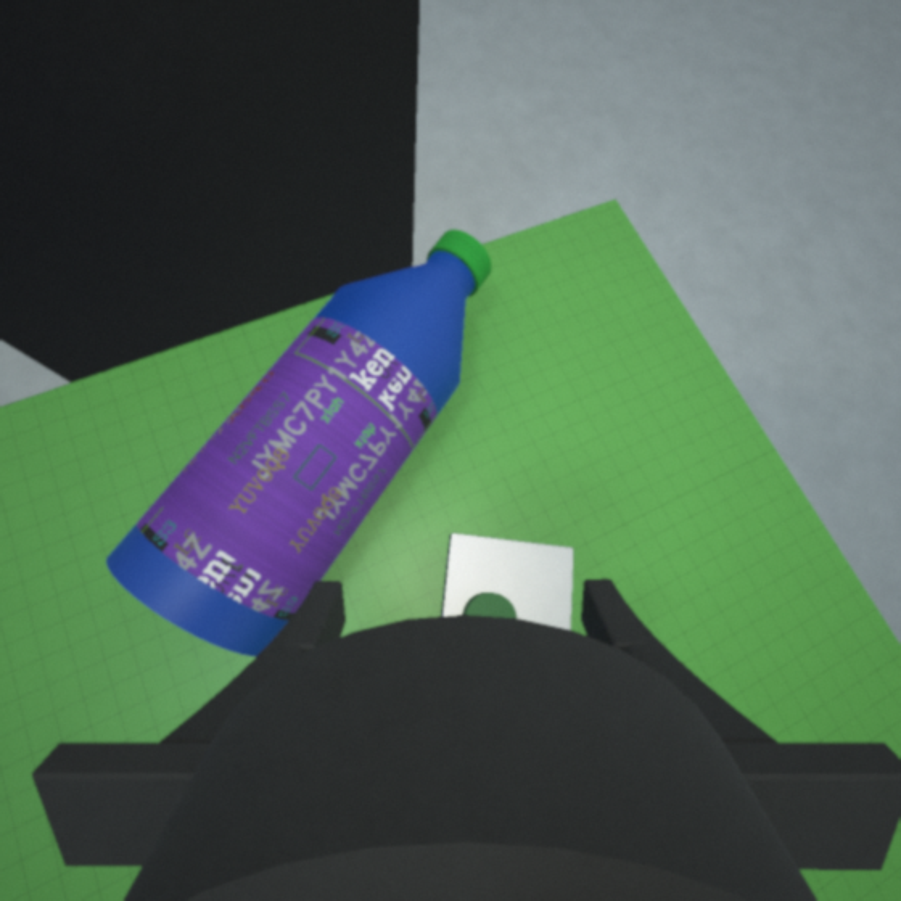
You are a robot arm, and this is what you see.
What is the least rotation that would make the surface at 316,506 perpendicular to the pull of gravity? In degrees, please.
39
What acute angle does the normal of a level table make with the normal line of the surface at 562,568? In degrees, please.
0
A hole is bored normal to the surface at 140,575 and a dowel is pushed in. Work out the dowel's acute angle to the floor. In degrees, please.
74
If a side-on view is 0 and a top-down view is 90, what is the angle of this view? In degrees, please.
73
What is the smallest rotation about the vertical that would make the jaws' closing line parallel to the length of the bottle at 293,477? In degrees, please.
57
